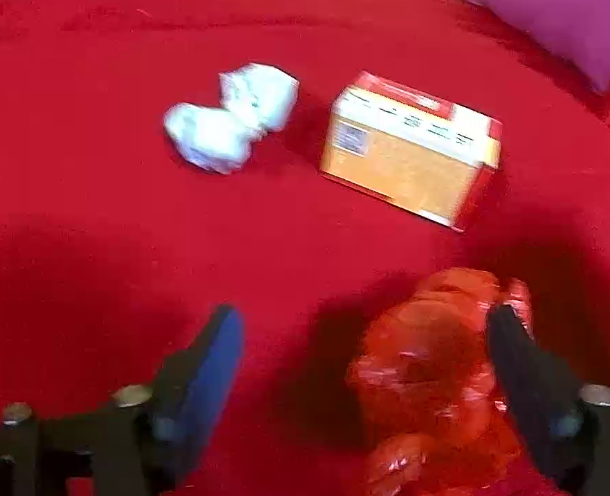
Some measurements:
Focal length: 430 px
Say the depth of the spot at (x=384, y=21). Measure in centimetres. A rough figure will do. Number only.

39

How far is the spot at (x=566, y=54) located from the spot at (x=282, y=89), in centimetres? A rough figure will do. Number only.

42

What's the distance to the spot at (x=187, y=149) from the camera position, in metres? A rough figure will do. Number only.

0.21

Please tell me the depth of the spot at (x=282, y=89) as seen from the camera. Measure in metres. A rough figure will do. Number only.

0.23

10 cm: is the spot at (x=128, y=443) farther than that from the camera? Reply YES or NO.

NO

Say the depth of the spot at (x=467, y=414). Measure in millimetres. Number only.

106

